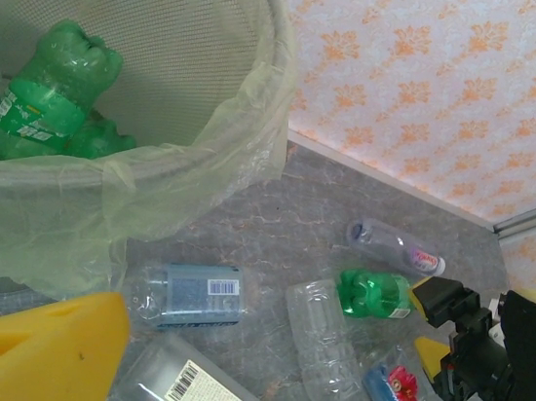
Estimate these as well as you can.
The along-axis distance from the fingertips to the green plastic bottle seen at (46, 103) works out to 22.8 centimetres.
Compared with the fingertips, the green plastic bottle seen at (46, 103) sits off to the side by 21.7 centimetres to the left.
